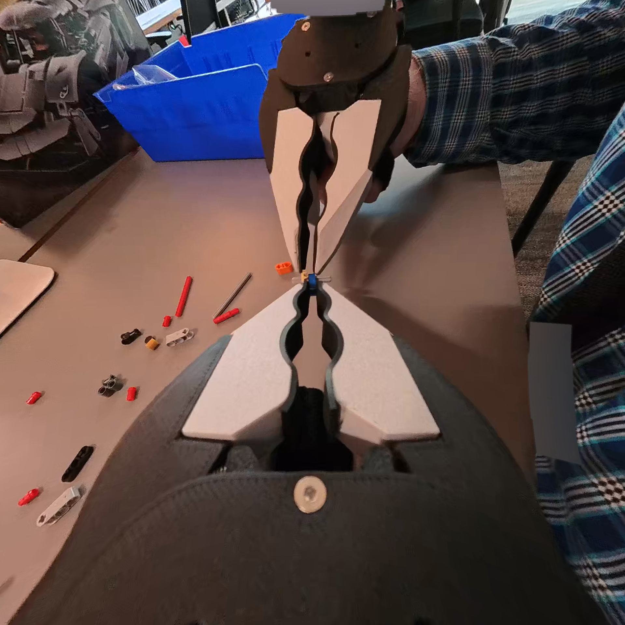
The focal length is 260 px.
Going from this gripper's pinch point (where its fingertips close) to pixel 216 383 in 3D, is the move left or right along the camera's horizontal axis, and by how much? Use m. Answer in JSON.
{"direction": "left", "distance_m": 0.028}

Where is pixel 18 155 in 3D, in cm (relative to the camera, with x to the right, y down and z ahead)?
(-44.8, -23.8, 39.9)

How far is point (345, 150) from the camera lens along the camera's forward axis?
150mm

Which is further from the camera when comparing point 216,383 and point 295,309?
point 295,309

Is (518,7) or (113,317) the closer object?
(113,317)

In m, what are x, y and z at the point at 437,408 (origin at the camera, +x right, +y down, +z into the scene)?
(0.033, 0.025, 0.069)

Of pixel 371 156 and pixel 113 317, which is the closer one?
pixel 371 156

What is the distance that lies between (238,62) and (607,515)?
660 mm

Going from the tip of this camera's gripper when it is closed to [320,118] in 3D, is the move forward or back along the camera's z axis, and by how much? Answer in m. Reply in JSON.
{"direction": "forward", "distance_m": 0.022}

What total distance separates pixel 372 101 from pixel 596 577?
0.742 feet

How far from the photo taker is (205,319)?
238 millimetres

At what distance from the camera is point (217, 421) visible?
6.6 centimetres

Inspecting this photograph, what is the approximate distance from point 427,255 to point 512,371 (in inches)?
4.24

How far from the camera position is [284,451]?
0.521ft

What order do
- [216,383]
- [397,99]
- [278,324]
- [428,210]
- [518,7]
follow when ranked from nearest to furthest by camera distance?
[216,383] → [278,324] → [397,99] → [428,210] → [518,7]

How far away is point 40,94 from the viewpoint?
393 millimetres

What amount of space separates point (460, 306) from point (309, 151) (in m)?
0.148

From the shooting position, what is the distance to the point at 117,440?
0.633ft

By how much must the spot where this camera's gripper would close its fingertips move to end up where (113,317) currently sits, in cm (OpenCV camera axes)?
(-20.1, 2.0, 11.4)

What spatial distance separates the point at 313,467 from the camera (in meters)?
0.152

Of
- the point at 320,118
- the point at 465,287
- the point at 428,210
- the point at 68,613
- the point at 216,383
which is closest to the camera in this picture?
the point at 68,613

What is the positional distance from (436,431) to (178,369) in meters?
0.206

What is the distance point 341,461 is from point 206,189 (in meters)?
0.375

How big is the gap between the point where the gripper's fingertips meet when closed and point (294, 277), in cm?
9.2

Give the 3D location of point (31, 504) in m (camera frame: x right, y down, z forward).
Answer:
(-0.195, 0.133, 0.181)

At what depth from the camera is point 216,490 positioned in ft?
0.163

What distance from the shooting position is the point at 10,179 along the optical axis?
402mm
